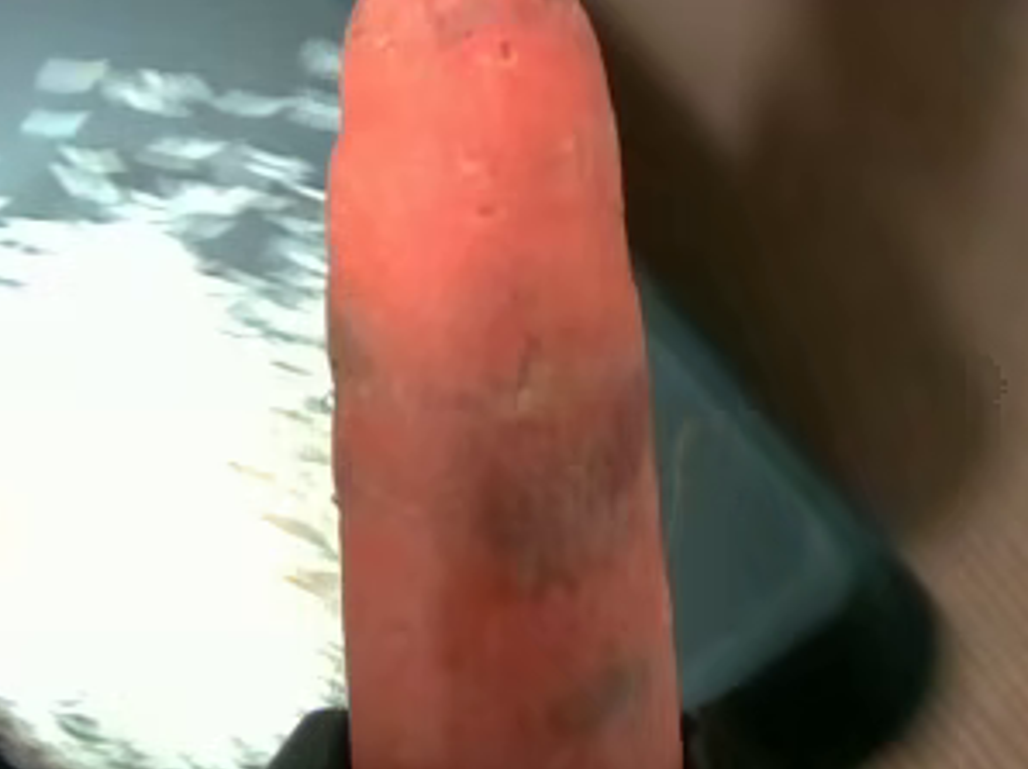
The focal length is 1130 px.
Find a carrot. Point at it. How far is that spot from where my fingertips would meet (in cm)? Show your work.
Where the fingertips would meet: pixel (513, 767), depth ≈ 9.5 cm
Carrot: pixel (505, 591), depth ≈ 7.9 cm
Ahead = object depth - fingertip depth = 7.9 - 9.5 = -1.6 cm
Right of the fingertips ≈ 0.0 cm
Down from the fingertips ≈ -1.8 cm
Straight-line distance = √(ahead² + right² + down²) = √((-1.6)² + 0.0² + (-1.8)²) = 2.4 cm
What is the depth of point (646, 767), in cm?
8.3
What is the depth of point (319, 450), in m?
0.216
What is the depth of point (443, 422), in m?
0.080
